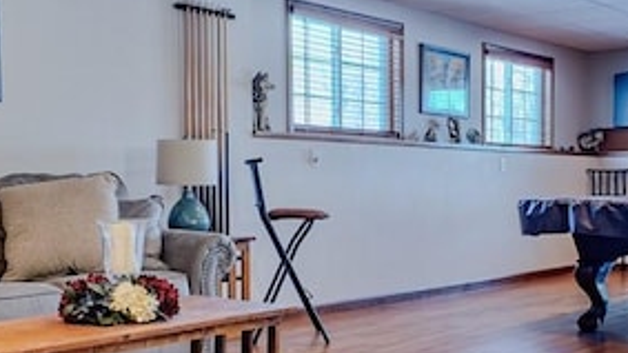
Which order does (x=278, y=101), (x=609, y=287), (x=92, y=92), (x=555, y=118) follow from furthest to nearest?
(x=555, y=118) > (x=609, y=287) > (x=278, y=101) > (x=92, y=92)

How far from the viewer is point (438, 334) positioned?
5.21 m

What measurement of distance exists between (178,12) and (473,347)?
8.36 ft

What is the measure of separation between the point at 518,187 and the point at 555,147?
39.3 inches

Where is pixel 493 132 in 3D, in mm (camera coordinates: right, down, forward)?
(1650, -414, 8119)

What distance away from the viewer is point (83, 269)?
13.3 ft

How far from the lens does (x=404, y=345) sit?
4867 millimetres

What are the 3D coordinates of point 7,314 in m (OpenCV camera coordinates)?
(-1.10, 0.51, 3.47)

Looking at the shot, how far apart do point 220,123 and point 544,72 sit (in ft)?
14.3

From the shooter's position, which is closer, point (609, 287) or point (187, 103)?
point (187, 103)

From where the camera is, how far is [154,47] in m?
5.29

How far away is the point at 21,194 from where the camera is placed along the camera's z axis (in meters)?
4.17

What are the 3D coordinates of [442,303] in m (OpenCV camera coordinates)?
(0.97, 0.96, 6.68)

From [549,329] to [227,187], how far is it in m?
2.13

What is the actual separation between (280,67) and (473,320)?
213 cm

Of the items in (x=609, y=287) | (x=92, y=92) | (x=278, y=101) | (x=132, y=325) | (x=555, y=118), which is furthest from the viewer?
(x=555, y=118)

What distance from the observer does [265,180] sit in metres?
5.91

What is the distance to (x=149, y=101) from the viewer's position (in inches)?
207

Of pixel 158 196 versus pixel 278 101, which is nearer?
pixel 158 196

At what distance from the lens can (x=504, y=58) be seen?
8.22 m

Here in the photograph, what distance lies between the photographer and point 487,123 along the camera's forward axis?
8.00 metres

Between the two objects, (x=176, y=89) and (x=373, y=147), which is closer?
(x=176, y=89)

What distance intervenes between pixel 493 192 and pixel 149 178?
11.8ft
